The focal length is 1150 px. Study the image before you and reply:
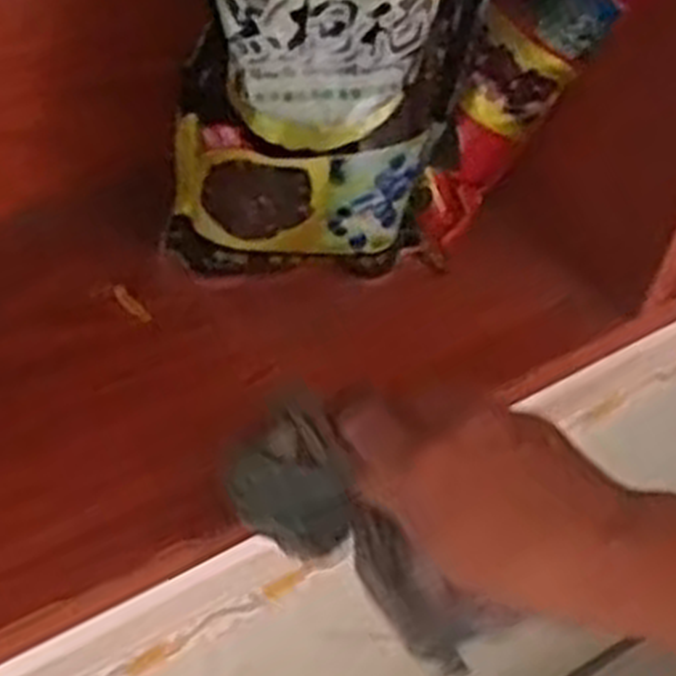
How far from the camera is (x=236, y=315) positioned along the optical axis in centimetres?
62.5

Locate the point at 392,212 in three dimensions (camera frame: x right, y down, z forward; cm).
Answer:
(2.7, -6.4, 59.1)

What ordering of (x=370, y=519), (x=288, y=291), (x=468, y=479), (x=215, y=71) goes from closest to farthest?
(x=468, y=479) → (x=370, y=519) → (x=215, y=71) → (x=288, y=291)

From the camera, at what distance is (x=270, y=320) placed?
0.629 m

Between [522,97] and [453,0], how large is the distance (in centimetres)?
8.2

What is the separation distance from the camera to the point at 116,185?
0.595 metres

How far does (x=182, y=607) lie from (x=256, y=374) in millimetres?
539

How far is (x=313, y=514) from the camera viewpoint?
1.500 feet

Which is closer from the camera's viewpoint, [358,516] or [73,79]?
[358,516]

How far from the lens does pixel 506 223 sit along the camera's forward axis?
65.5 centimetres

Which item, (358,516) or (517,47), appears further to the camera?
(517,47)

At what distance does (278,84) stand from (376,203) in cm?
8.7

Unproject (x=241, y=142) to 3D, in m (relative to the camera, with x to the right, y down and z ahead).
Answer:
(-0.046, -0.092, 0.545)

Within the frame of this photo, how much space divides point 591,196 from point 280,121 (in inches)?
8.03

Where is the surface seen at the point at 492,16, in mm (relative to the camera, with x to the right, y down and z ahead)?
(75, -158, 578)

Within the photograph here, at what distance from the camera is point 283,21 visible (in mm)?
509

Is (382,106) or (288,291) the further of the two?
(288,291)

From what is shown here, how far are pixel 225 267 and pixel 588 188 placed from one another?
20.4 centimetres

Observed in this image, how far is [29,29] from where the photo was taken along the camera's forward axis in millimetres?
561

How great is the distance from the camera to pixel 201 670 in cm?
153.7

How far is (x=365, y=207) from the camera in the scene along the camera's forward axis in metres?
0.579

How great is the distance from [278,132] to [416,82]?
0.072 metres

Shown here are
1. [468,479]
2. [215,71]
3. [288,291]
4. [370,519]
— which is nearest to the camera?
[468,479]
